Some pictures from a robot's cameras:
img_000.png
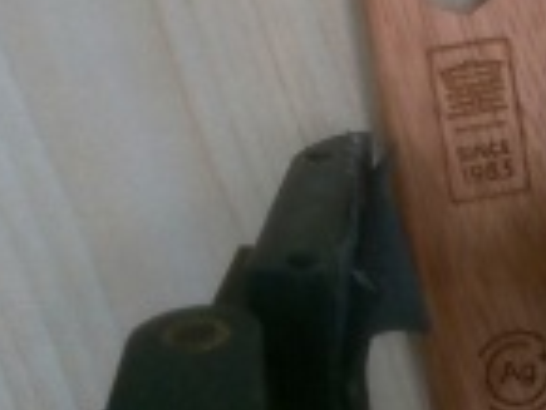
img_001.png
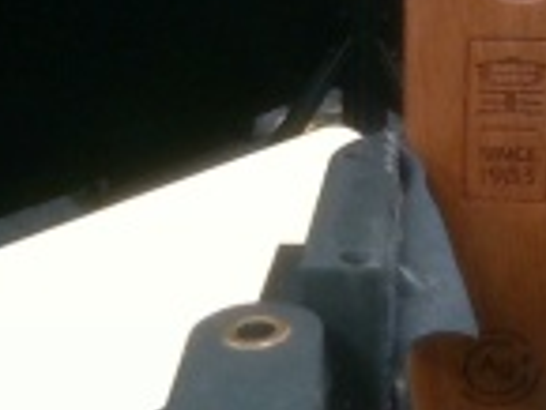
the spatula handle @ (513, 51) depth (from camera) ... 8.9 centimeters
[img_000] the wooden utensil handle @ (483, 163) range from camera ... 10.4 centimeters
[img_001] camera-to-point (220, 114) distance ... 131.6 centimeters
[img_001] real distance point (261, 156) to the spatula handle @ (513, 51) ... 67.4 centimeters
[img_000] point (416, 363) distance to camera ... 11.5 centimeters
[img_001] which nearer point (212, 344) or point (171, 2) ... Point (212, 344)
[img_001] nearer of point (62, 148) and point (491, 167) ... Point (491, 167)
